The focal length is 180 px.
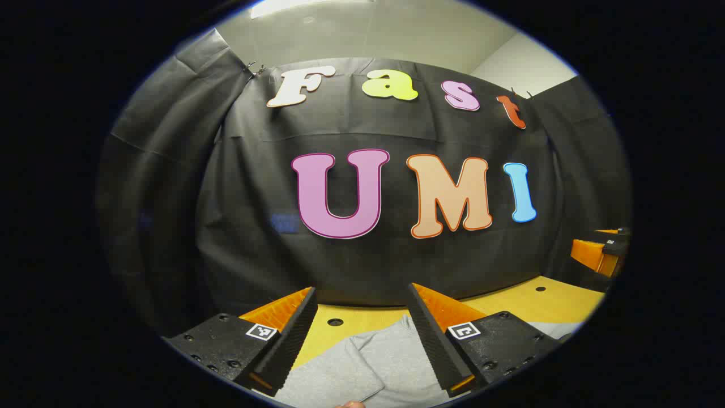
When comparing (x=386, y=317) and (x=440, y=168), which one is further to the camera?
(x=440, y=168)

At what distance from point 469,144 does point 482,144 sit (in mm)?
82

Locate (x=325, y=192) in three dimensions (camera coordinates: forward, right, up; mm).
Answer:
(597, -121, 52)

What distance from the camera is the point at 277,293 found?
57.2 cm

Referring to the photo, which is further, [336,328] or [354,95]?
[354,95]

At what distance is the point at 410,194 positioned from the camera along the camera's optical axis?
59.3 cm

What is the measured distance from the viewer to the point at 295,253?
0.587 metres

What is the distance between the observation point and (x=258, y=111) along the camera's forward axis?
630 millimetres

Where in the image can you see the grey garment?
(385, 365)

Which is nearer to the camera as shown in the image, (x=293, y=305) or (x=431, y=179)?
(x=293, y=305)

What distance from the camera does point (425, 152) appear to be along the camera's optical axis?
24.10 inches

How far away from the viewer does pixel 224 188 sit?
21.81 inches

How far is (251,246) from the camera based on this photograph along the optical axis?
0.570 metres

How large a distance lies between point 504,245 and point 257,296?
101.3 centimetres

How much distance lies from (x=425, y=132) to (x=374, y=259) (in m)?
0.569

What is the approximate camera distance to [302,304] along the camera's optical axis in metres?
0.103

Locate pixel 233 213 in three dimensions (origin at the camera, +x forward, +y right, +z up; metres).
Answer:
(0.557, -0.482, -0.031)

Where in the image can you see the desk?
(510, 303)

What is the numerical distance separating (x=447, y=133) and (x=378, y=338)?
842 millimetres
